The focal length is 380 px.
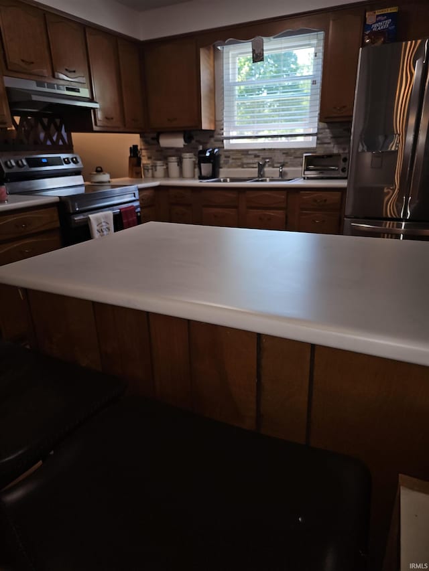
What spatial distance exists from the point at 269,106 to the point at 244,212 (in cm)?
122

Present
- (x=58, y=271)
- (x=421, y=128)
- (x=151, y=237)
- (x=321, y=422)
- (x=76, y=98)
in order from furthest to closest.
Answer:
(x=76, y=98)
(x=421, y=128)
(x=151, y=237)
(x=58, y=271)
(x=321, y=422)

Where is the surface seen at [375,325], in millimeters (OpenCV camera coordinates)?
(265, 66, 626)

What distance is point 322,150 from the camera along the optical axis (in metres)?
3.59

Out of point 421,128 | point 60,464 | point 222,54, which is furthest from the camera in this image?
point 222,54

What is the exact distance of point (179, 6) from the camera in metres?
3.46

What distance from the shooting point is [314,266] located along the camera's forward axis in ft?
3.05

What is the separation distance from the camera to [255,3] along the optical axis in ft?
10.6

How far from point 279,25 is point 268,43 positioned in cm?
33

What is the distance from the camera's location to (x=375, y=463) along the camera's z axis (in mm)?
748

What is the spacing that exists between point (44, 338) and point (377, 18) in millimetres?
3262

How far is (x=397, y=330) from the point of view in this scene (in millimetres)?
607

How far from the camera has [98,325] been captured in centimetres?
96

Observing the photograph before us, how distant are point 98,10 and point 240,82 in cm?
139

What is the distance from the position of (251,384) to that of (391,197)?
239cm

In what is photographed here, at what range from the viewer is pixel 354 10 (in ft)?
9.61

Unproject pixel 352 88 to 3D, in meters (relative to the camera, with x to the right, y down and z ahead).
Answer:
(1.11, -1.58, 3.05)

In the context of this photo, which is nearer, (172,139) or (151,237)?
(151,237)

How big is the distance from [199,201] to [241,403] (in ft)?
9.38

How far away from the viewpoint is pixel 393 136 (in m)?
2.59

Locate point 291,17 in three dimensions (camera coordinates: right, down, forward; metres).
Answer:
(0.64, -2.23, 3.15)

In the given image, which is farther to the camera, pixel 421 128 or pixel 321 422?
pixel 421 128

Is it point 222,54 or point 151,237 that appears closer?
point 151,237
